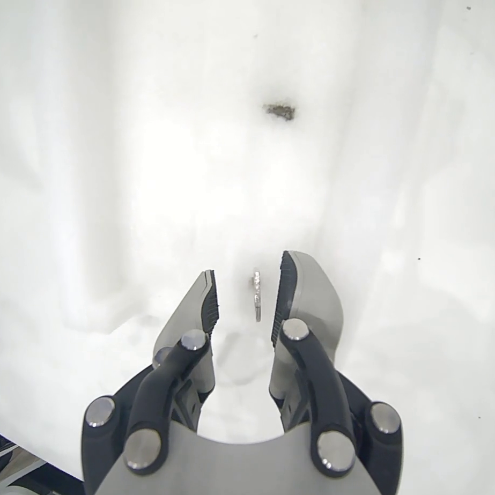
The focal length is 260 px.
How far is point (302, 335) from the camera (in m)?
0.082
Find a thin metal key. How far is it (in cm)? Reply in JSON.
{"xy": [256, 295], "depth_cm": 15.8}
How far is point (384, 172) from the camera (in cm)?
12.4
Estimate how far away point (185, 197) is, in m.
0.149
